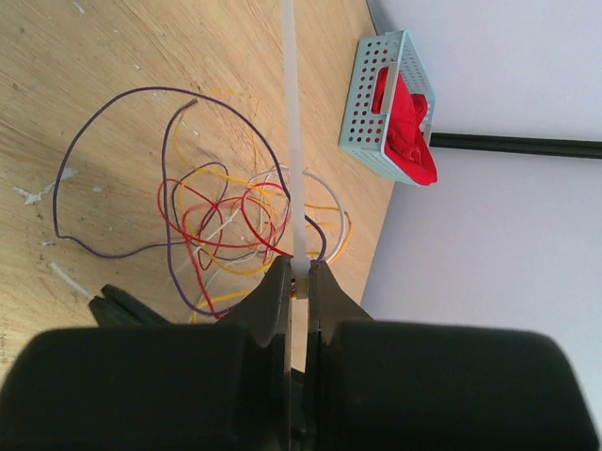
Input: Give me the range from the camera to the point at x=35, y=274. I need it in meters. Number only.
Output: 0.252
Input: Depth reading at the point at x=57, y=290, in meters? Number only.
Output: 0.267
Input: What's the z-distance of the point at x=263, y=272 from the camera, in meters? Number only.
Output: 0.494
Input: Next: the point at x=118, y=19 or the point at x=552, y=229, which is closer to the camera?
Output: point at x=118, y=19
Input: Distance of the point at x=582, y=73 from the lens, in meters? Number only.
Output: 0.662
